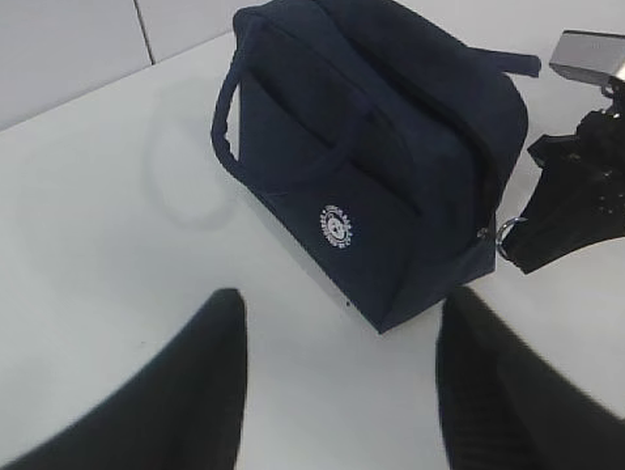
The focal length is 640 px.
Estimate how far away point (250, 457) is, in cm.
43.7
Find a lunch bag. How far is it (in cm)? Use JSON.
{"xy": [369, 151], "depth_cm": 41.3}
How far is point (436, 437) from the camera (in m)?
0.444
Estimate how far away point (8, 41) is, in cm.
60.7
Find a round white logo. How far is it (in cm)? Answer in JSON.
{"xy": [336, 225], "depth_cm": 47.5}
